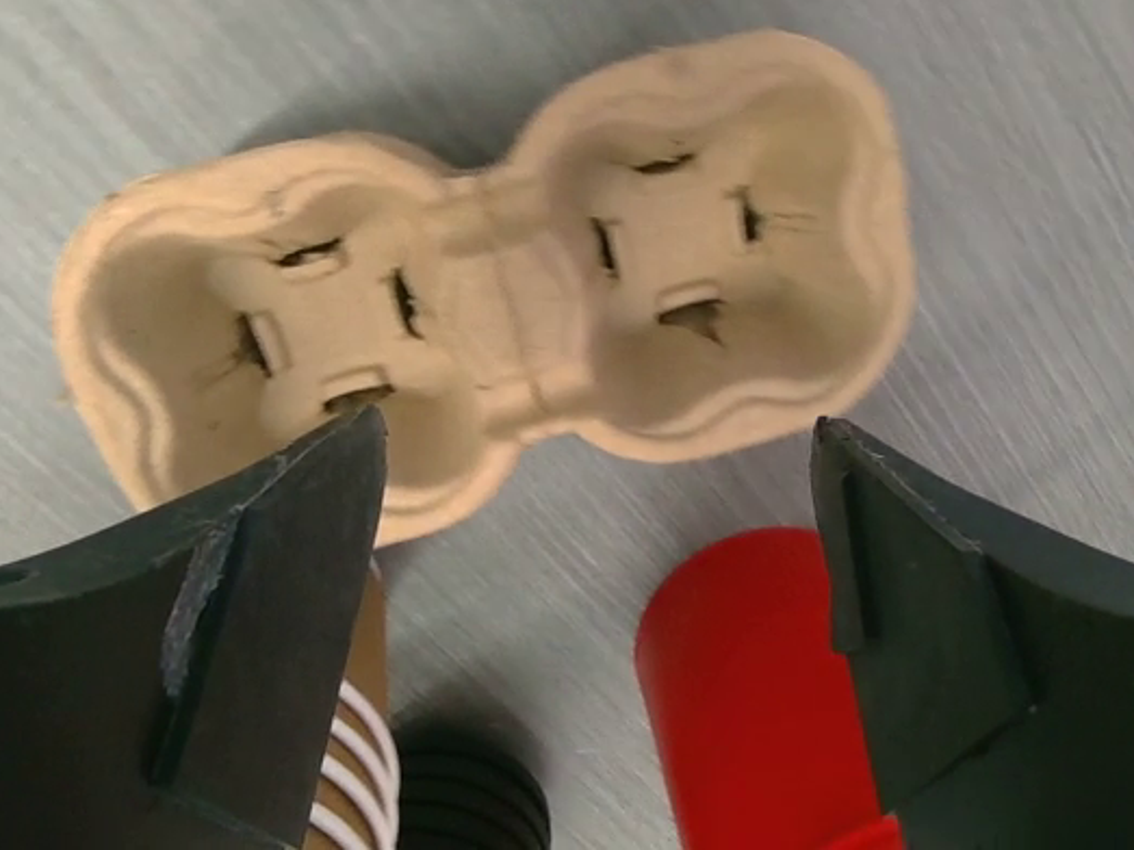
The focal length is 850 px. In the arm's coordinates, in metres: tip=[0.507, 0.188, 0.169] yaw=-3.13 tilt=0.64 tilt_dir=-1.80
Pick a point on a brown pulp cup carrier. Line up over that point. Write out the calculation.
Brown pulp cup carrier: at (677, 280)
Going straight down, the gripper lands at: (549, 322)
Offset right in the image ≈ 0.044 m
Offset up in the image ≈ 0.002 m
Image right, in the arm's axes = (cos(yaw), sin(yaw)) = (cos(-3.13), sin(-3.13)) = (-1.000, -0.012)
Image up, in the arm's axes = (-sin(yaw), cos(yaw)) = (0.012, -1.000)
Move = offset right × image right + offset up × image up = 0.044 × (-1.000, -0.012) + 0.002 × (0.012, -1.000) = (-0.044, -0.003) m
Target = tip + move = (0.507, 0.188) + (-0.044, -0.003) = (0.463, 0.185) m
Distance to move = √((-0.044)² + (-0.003)²) = 0.044 m
Lined up before moving (within 0.02 m)? 0.044 ≥ 0.02, so no
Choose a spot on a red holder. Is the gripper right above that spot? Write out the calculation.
Red holder: at (744, 681)
Going straight down, the gripper lands at: (549, 322)
Offset right in the image ≈ 0.062 m
Offset up in the image ≈ -0.121 m
Image right, in the arm's axes = (cos(yaw), sin(yaw)) = (cos(-3.13), sin(-3.13)) = (-1.000, -0.012)
Image up, in the arm's axes = (-sin(yaw), cos(yaw)) = (0.012, -1.000)
Move = offset right × image right + offset up × image up = 0.062 × (-1.000, -0.012) + (-0.121) × (0.012, -1.000) = (-0.063, 0.120) m
Target = tip + move = (0.507, 0.188) + (-0.063, 0.120) = (0.444, 0.308) m
Distance to move = √((-0.063)² + 0.120²) = 0.136 m
Lined up (within 0.02 m)? 0.136 ≥ 0.02, so no
